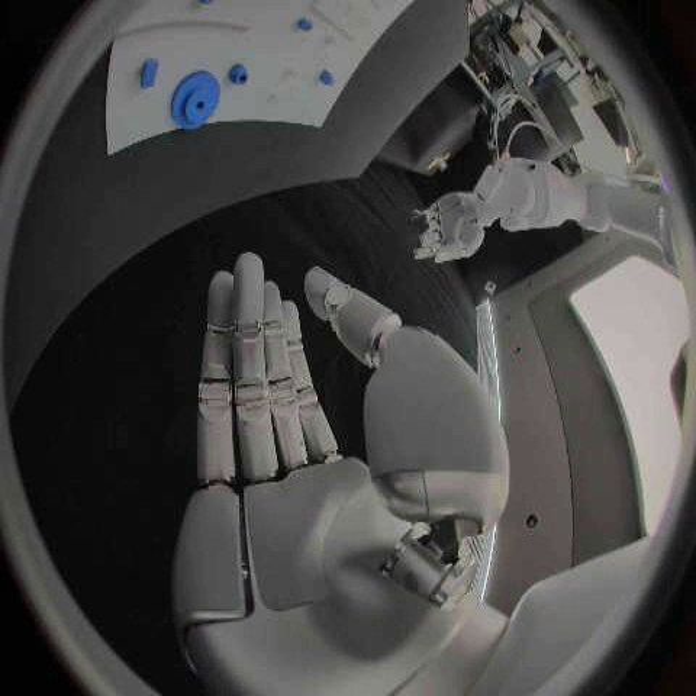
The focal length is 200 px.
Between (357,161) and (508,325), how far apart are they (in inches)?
126.09

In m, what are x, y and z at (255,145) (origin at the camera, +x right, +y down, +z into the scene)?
(-0.150, -0.279, 0.250)

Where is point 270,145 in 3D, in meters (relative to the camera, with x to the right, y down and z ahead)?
(-0.135, -0.300, 0.276)

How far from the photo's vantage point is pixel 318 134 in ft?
1.12

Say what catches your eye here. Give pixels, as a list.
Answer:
- round disc (192, 102)

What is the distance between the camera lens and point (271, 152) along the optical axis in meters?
0.29

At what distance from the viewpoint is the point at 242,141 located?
22.2 centimetres

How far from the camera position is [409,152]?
1.16 meters

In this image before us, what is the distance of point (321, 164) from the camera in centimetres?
46.5

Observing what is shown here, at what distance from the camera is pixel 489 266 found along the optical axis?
2.81 m

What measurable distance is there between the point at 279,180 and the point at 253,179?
91mm

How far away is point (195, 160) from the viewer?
17.9 cm

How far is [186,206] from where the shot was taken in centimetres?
22.8
